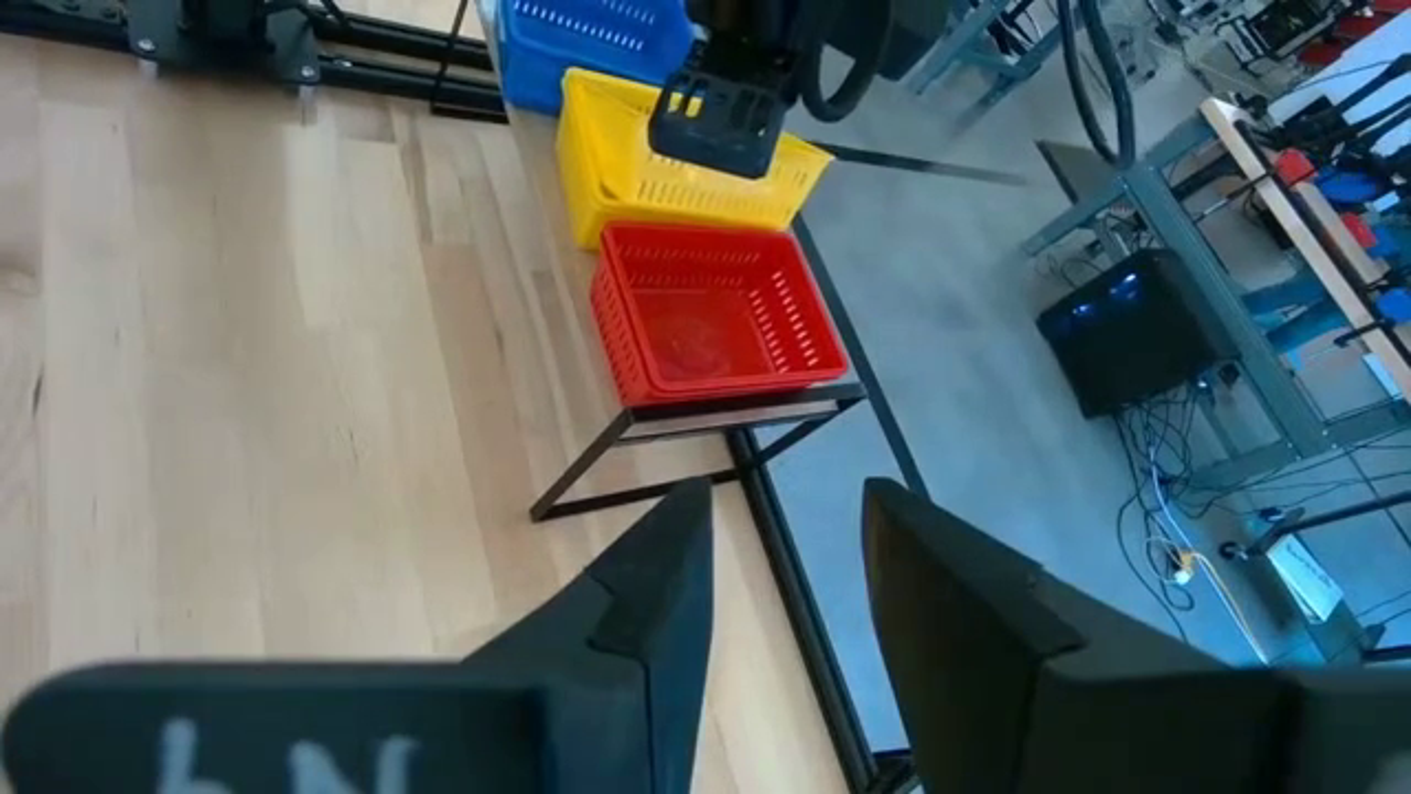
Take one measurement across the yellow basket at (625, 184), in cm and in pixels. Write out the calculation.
Actual span ~ 17.0 cm
Opposite edges: (558, 152), (794, 211)
Apparent span = sqrt((794 - 558)**2 + (211 - 152)**2) = 243 px
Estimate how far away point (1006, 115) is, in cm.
360.9
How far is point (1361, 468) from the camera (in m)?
3.14
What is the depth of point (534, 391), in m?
0.59
